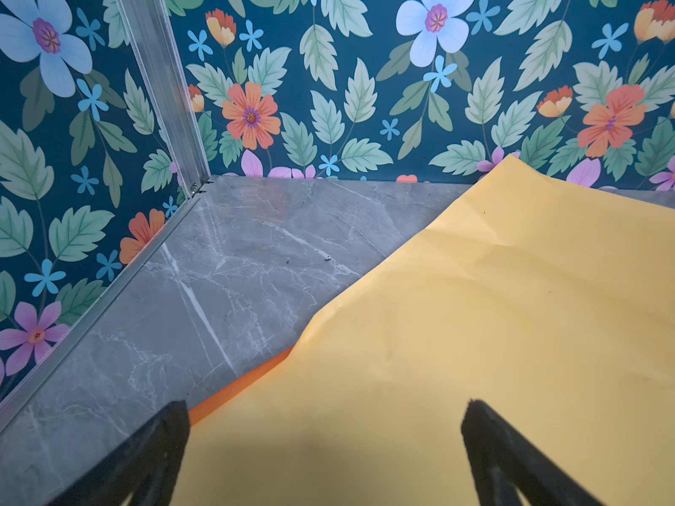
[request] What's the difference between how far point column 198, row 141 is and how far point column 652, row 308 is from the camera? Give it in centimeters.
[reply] around 19.0 centimeters
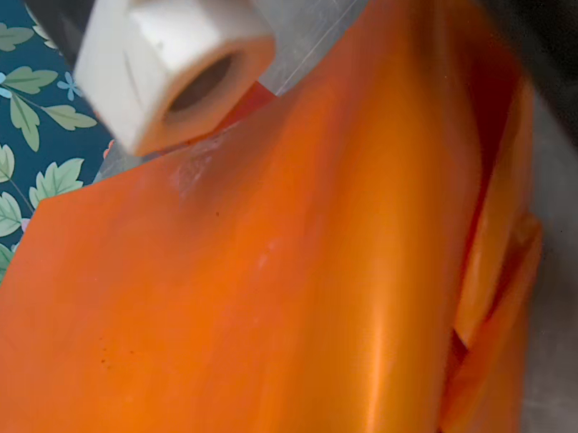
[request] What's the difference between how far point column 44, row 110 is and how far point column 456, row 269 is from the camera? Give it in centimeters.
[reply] around 45.8 centimeters
